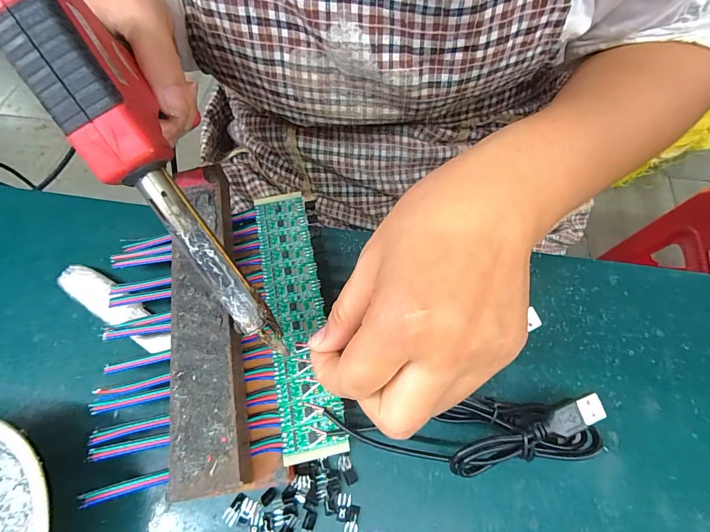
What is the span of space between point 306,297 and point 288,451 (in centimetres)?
8.3

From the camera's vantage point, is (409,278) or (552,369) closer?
(409,278)

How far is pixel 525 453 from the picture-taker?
0.174 meters

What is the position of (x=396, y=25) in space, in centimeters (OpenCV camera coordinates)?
(2.3, -13.2, 20.1)

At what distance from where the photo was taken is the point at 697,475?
184mm

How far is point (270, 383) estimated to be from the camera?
0.657 ft

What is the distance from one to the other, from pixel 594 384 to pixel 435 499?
4.26 inches

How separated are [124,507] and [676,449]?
0.288m

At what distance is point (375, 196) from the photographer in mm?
329

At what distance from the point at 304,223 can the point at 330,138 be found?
10.2cm

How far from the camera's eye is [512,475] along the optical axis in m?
0.189

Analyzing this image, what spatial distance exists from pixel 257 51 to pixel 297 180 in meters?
0.129

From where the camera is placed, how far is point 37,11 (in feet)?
0.434

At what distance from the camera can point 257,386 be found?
0.200m

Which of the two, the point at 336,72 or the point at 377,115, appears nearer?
the point at 336,72

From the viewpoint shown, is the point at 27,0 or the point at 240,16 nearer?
the point at 27,0

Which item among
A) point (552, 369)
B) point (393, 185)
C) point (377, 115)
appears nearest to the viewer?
point (552, 369)

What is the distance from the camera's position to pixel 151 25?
0.190m

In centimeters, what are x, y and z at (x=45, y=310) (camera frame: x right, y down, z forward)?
(-20.4, 2.9, 24.3)

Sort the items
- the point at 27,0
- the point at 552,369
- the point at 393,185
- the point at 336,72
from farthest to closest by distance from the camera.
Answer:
the point at 393,185 > the point at 336,72 > the point at 552,369 > the point at 27,0

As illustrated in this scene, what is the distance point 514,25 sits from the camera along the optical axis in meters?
0.198

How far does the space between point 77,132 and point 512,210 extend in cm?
17.9

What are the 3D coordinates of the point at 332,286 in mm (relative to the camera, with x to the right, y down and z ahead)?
(-15, 14, 243)
